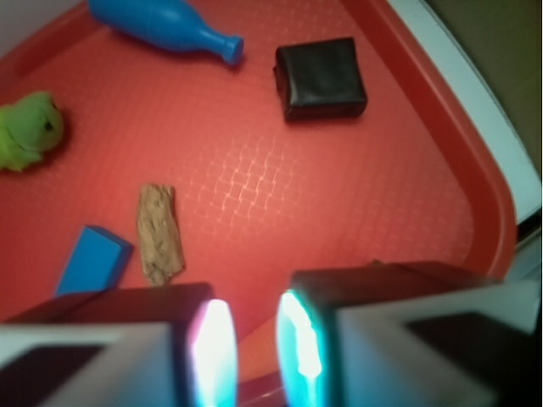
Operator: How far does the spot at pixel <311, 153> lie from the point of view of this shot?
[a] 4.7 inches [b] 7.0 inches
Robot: b
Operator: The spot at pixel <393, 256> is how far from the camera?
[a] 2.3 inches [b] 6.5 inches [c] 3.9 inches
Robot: b
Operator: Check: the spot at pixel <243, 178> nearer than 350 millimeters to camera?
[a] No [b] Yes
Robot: b
